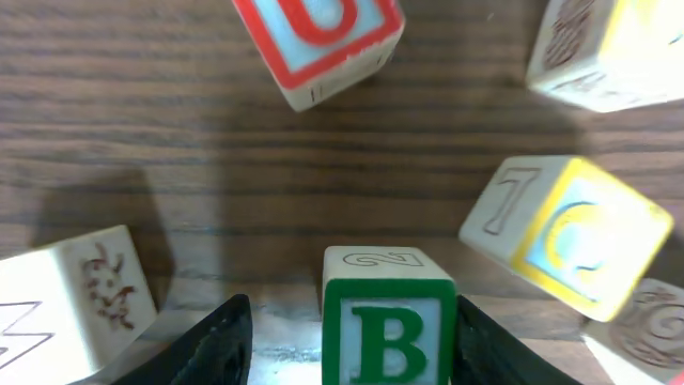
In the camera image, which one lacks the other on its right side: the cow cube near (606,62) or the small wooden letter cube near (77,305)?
the cow cube

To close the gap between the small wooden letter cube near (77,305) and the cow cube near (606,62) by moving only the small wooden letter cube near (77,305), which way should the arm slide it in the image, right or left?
right

